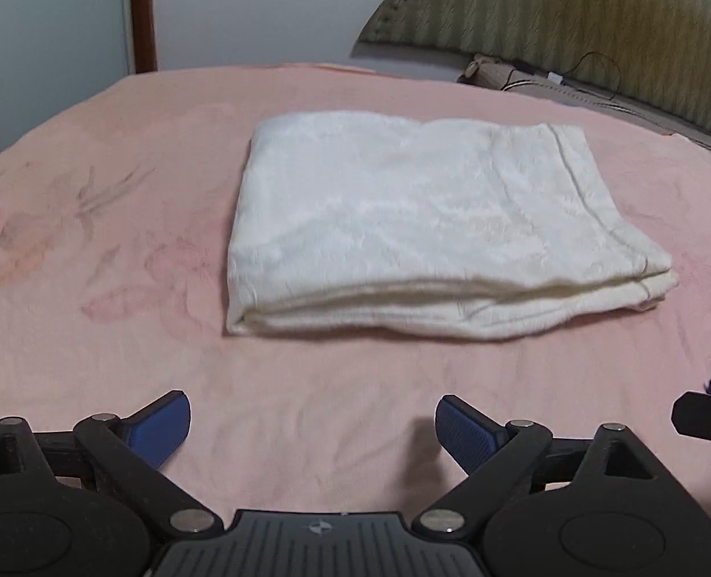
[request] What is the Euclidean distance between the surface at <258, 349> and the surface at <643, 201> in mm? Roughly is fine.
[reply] 423 mm.
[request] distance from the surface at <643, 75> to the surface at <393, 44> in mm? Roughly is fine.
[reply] 1030 mm.
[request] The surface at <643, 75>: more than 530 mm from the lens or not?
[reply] Yes.
